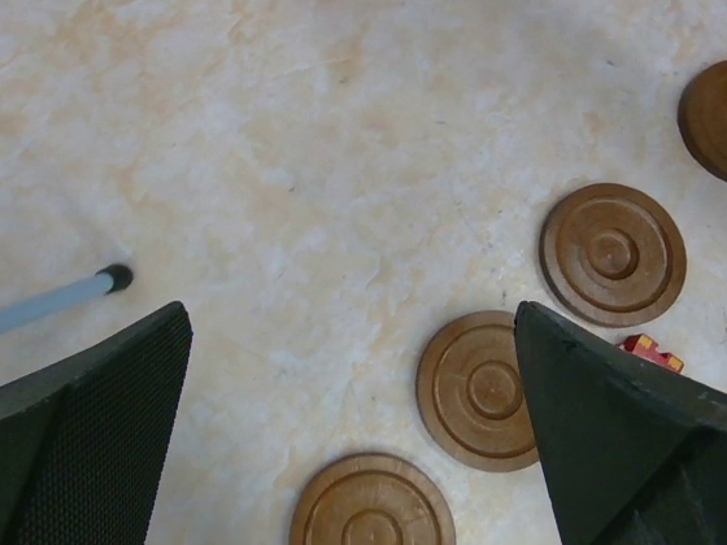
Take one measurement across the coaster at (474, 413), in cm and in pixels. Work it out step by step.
Real size ≈ 10.3 cm
Opposite edges: (458, 318), (485, 470)
Size in the image = √((485 - 458)² + (470 - 318)²) = 154 px
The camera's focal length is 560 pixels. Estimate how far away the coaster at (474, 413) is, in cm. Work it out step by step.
Distance = focal length × real size / size in the image = 560 × 10.3 / 154 = 37.5 cm
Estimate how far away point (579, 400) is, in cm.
10.8
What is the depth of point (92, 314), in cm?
39.7
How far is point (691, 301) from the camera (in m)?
0.42
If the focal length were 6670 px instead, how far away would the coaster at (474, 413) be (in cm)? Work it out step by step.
Distance = focal length × real size / size in the image = 6670 × 10.3 / 154 = 446.1 cm
